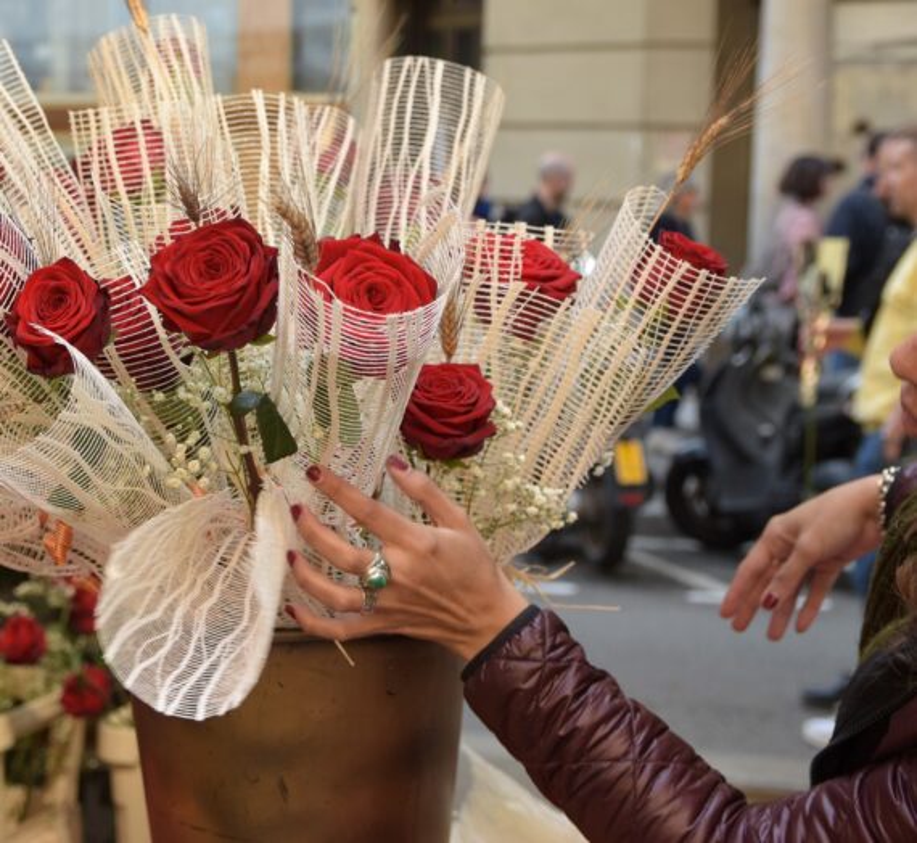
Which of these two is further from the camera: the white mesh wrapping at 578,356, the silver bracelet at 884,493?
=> The silver bracelet.
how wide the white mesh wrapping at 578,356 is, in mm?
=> 151 millimeters.
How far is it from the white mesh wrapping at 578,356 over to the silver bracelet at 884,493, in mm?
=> 418 millimeters.
